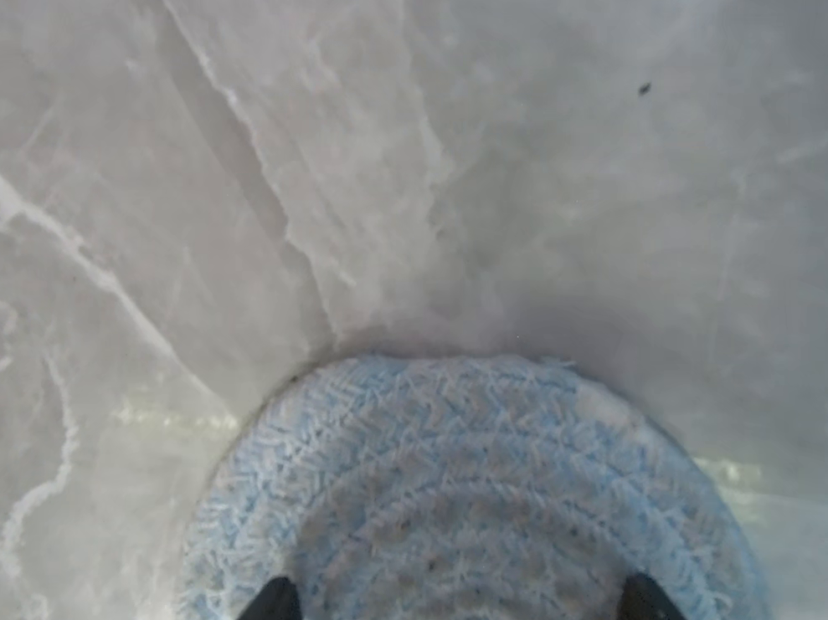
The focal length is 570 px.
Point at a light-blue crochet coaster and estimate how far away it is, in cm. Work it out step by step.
Position in the image: (456, 497)
Opposite edges: (182, 579), (763, 579)
Apparent size = 763 - 182 = 581 px
Actual size ≈ 10.6 cm
Depth = focal length × actual size / apparent size = 570 × 10.6 / 581 = 10.4 cm
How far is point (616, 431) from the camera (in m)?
0.098
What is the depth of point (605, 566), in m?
0.098
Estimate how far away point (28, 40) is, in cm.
9.8
